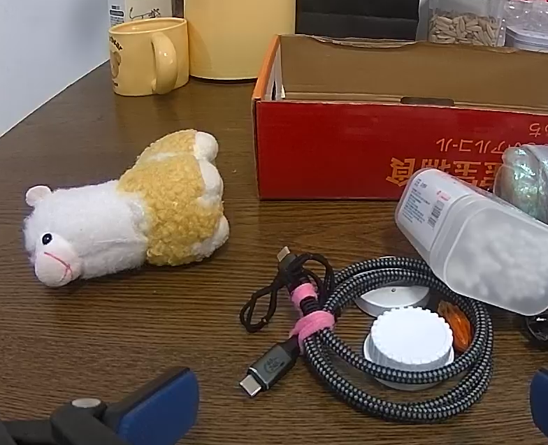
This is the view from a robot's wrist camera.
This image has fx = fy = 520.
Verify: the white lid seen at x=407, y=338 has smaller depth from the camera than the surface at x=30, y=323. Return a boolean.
true

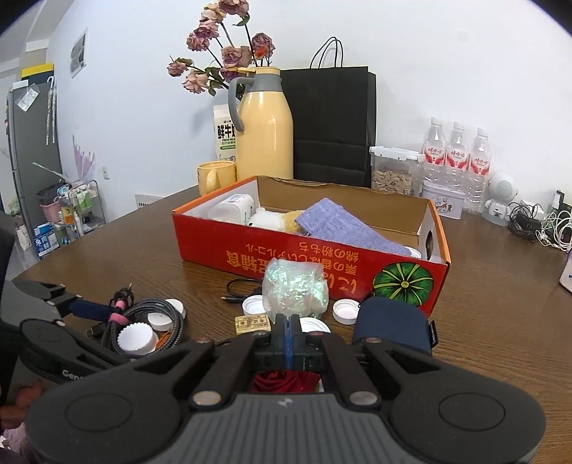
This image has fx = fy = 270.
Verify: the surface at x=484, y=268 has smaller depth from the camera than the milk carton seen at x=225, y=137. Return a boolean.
true

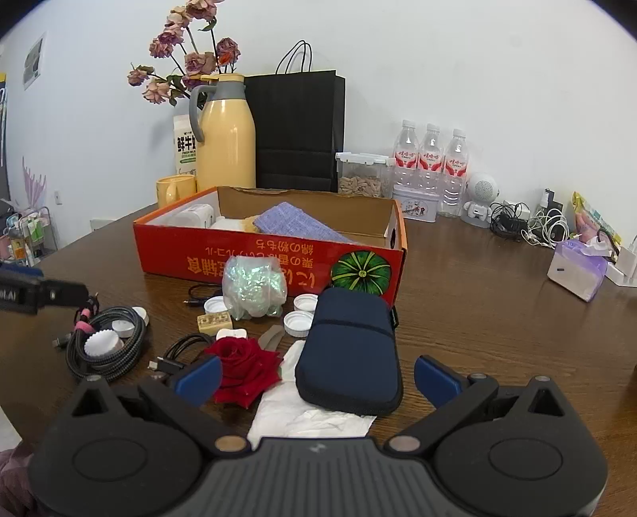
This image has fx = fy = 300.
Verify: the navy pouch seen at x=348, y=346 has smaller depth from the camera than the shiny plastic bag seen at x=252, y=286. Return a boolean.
true

